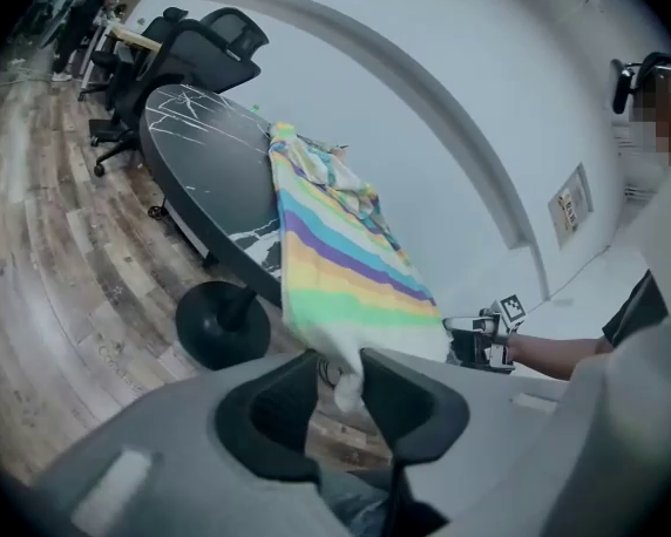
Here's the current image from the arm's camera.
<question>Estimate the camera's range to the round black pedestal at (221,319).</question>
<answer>It's about 64.5 centimeters away.</answer>
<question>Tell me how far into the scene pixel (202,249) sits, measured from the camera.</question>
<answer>Approximately 72.1 centimeters.</answer>
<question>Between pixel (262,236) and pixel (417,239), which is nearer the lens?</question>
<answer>That's pixel (262,236).</answer>
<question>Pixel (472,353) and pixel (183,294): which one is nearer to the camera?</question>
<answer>Pixel (472,353) is closest.</answer>
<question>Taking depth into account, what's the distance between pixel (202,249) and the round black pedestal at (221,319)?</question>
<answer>Just about 35.0 centimeters.</answer>
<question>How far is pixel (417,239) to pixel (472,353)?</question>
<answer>Around 89.4 centimeters.</answer>
